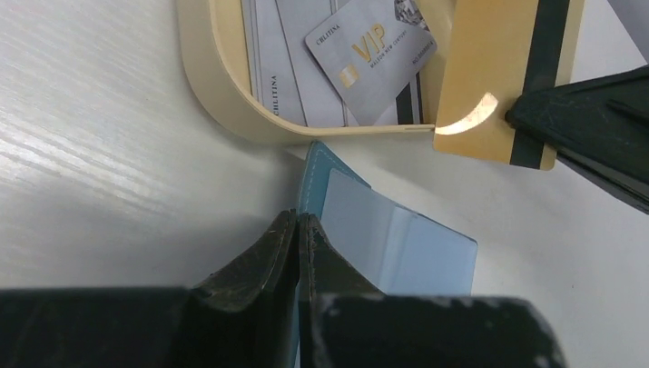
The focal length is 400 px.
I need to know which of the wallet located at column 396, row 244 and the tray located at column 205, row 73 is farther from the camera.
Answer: the wallet
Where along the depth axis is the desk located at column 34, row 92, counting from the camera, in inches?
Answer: 5.0 in
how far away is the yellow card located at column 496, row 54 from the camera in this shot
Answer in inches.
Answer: 6.9 in
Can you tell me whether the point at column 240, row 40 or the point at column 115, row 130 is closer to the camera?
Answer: the point at column 115, row 130
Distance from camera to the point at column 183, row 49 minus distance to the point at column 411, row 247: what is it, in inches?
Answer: -2.3 in
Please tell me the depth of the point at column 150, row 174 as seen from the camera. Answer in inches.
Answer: 5.8 in
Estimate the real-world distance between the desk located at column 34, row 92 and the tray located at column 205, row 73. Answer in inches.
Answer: 2.2 in
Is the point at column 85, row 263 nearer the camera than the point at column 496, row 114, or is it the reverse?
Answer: the point at column 85, row 263
